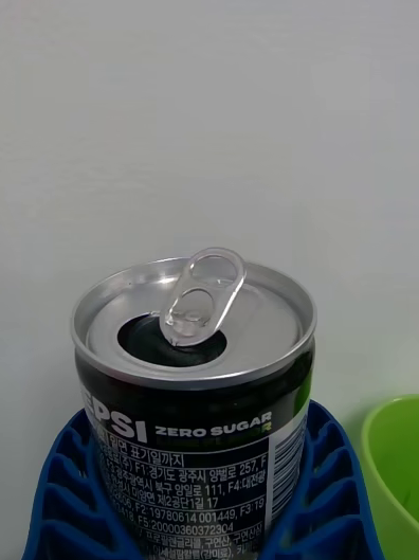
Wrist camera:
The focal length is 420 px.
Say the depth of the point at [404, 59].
21.8 cm
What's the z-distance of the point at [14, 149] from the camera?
17.8 cm
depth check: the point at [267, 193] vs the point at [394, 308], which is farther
the point at [394, 308]
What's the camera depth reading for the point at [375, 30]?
20.7 cm
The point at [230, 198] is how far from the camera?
21.1 cm
